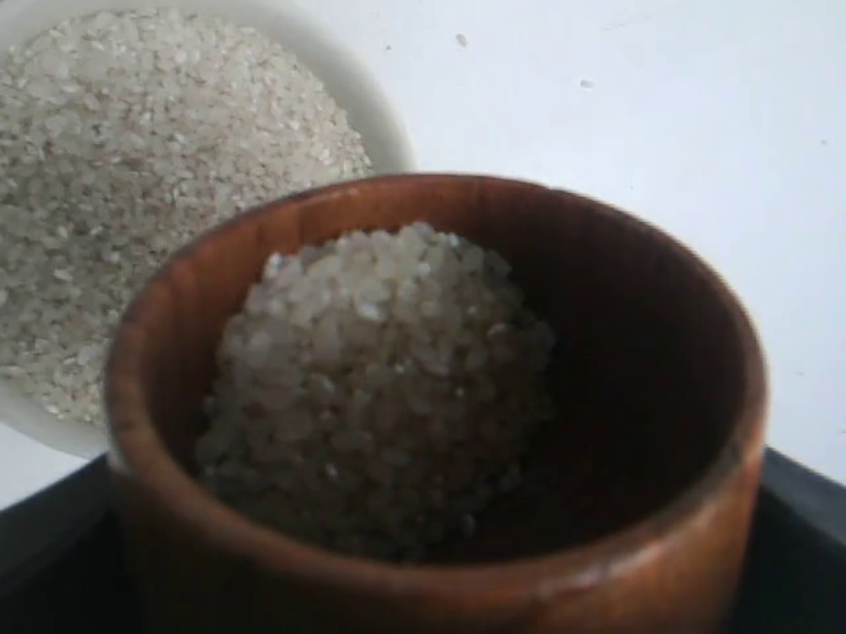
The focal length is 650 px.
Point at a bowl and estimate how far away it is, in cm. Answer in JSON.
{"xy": [641, 324], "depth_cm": 10.0}
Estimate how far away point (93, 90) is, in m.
0.163
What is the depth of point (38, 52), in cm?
15.7
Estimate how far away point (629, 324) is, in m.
0.102
